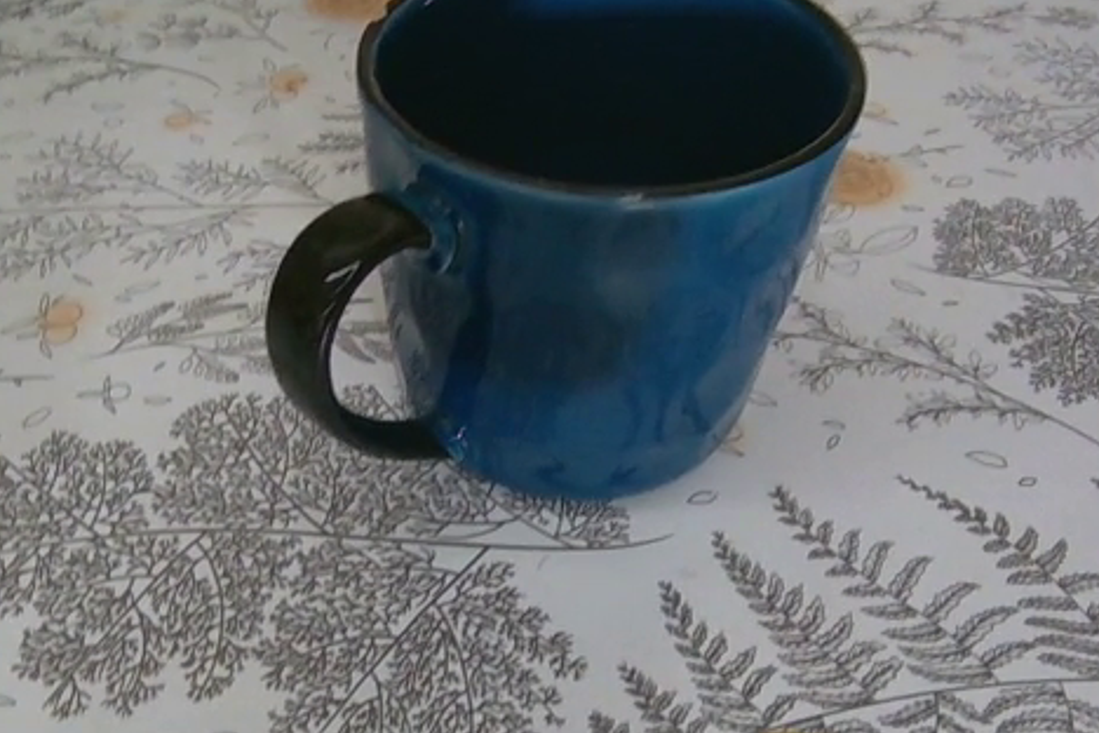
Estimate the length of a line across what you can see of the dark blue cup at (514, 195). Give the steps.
Real size: about 8.2 cm
Endpoints: (364, 141), (790, 294)
Size in pixels = sqrt((790 - 364)^2 + (294 - 141)^2) = 453 px
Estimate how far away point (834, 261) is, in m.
0.255
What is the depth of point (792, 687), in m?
0.175
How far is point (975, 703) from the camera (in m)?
0.172
